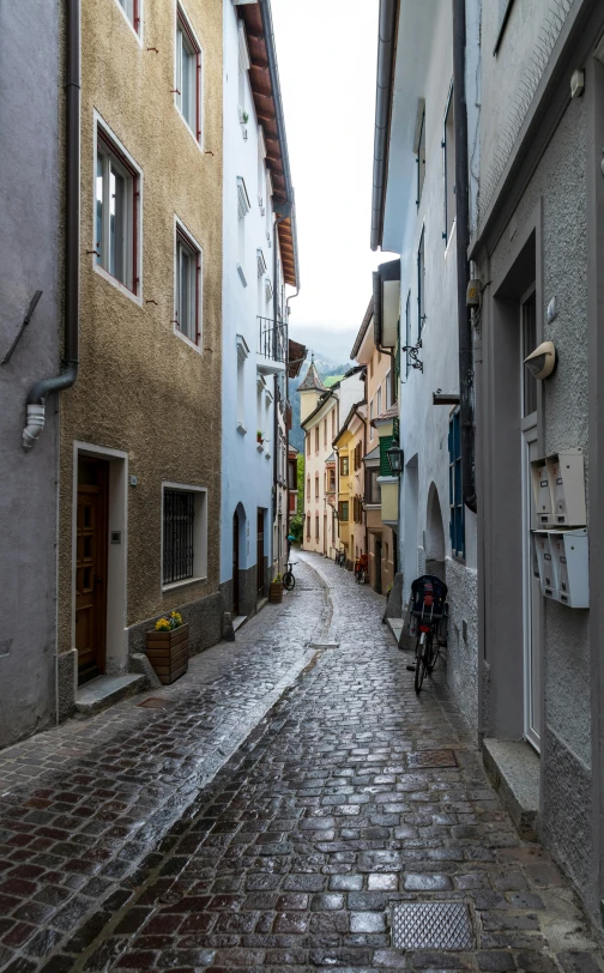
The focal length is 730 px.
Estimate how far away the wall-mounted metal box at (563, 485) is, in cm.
307.0
